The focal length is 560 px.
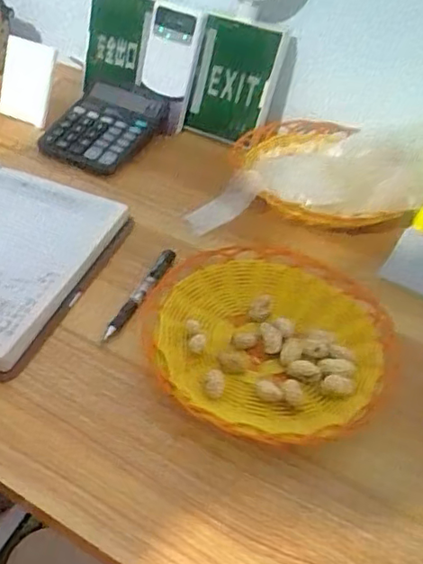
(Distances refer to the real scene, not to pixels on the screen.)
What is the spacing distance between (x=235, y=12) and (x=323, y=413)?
1.676 feet

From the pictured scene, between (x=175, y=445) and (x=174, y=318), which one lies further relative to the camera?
(x=174, y=318)

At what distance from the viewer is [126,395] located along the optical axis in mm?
458

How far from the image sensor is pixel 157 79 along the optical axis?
29.42 inches

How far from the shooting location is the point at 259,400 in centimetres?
45.5

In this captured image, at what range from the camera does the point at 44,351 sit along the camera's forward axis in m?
0.473

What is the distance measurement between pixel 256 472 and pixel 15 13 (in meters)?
0.772

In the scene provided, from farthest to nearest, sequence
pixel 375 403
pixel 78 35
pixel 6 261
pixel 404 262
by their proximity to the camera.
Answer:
pixel 78 35 → pixel 404 262 → pixel 6 261 → pixel 375 403

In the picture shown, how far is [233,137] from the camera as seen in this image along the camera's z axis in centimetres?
75.6

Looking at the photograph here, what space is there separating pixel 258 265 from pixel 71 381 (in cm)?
21.7

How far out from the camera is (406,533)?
0.417 m

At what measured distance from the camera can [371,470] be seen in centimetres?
44.4

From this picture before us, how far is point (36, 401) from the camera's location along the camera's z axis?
44.0 centimetres

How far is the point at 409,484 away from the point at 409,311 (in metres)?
0.194

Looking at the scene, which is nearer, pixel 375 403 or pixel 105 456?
pixel 105 456

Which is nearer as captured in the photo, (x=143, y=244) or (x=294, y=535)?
(x=294, y=535)

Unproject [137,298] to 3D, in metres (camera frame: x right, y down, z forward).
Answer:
(-0.074, 0.018, 0.534)

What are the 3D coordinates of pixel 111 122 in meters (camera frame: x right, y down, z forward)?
(-0.135, -0.204, 0.733)

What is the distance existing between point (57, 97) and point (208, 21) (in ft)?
1.044

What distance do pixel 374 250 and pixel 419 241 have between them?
0.162 ft

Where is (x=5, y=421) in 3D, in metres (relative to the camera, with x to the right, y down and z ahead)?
(-0.166, 0.113, 0.420)

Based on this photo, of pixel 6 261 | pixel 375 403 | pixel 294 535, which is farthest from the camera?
pixel 6 261

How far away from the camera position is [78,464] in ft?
1.329
